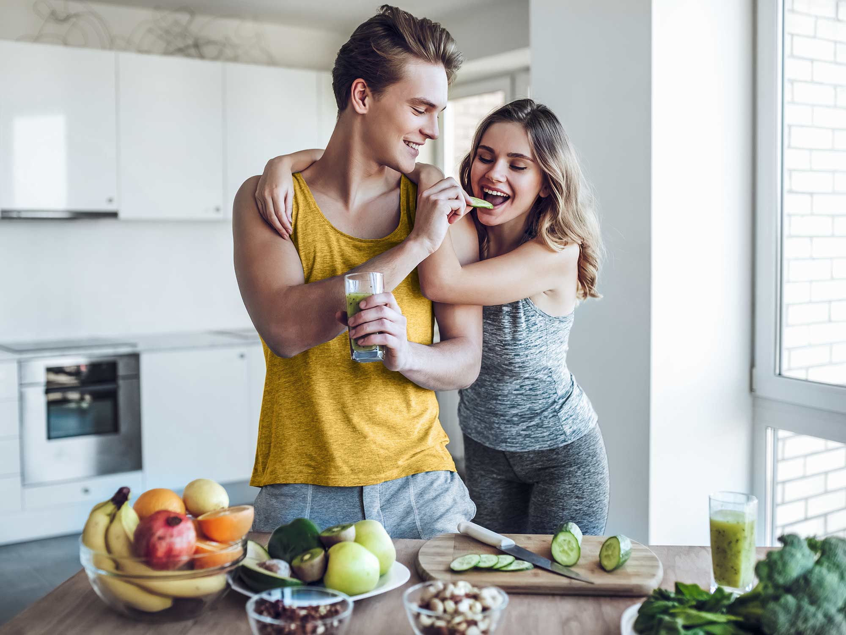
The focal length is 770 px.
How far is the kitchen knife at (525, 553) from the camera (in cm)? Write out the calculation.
Edges: (459, 524), (593, 583)
Actual span parallel to the image plane ≈ 24.2 cm
Span in the image = √((593 - 459)² + (583 - 524)²) = 146 px
Depth = focal length × actual span / span in the image = 770 × 24.2 / 146 = 127.6 cm
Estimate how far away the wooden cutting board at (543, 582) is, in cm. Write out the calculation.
Edges: (416, 561), (662, 568)
Actual span parallel to the image plane ≈ 37.6 cm
Span in the image = √((662 - 416)² + (568 - 561)²) = 246 px
Depth = focal length × actual span / span in the image = 770 × 37.6 / 246 = 117.7 cm
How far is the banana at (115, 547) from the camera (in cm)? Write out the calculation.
Edges: (117, 490), (163, 610)
Actual span parallel to the image plane ≈ 16.8 cm
Span in the image = √((163 - 117)² + (610 - 490)²) = 129 px
Depth = focal length × actual span / span in the image = 770 × 16.8 / 129 = 100.3 cm
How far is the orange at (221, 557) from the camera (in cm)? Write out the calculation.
Edges: (193, 564), (243, 550)
Actual span parallel to the image plane ≈ 6.8 cm
Span in the image = √((243 - 193)² + (564 - 550)²) = 52 px
Depth = focal length × actual span / span in the image = 770 × 6.8 / 52 = 100.7 cm
